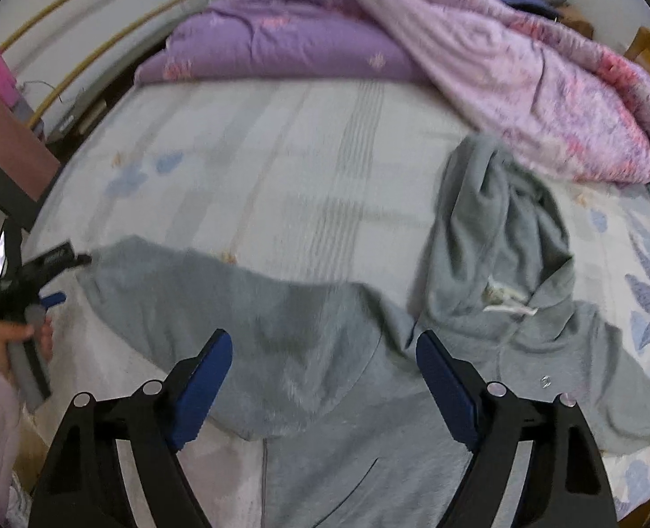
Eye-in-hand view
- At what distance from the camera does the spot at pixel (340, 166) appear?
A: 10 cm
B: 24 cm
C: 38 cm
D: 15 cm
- C
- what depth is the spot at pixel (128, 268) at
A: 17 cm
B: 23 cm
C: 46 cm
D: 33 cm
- D
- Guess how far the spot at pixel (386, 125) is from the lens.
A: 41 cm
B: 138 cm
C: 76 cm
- A
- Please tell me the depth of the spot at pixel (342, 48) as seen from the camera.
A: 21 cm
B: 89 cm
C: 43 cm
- C
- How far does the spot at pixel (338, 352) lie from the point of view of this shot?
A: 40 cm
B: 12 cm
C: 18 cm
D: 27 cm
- D
